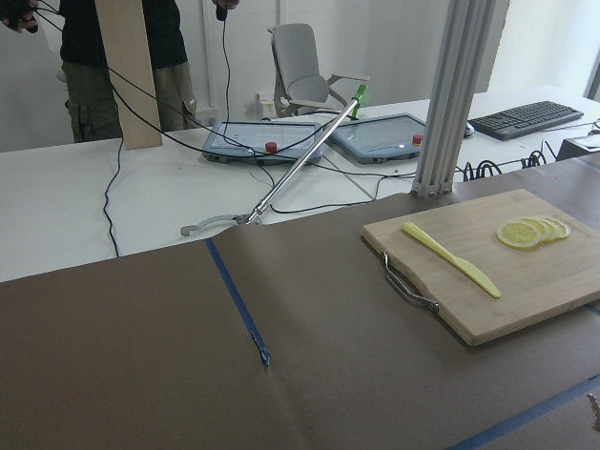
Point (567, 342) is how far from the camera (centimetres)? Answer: 49.9cm from the camera.
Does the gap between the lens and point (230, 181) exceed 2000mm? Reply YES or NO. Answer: NO.
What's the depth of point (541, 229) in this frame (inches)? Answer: The camera is 25.3in from point (541, 229).
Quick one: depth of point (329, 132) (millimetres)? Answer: Roughly 1116mm from the viewpoint.
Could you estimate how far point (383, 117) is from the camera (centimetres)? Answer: Its depth is about 130.8cm.
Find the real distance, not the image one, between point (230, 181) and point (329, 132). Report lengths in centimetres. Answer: Looks like 29.0cm.
